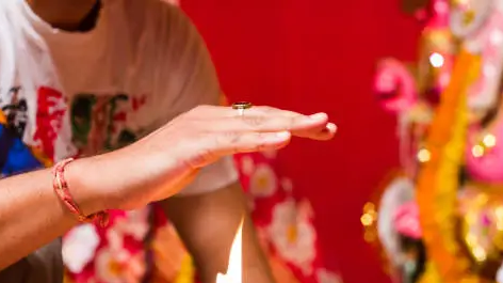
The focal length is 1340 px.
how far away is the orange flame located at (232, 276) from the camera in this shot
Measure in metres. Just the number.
0.918
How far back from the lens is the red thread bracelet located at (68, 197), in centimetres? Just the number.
106.2
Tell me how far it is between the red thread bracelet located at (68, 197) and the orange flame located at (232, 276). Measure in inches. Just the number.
8.0
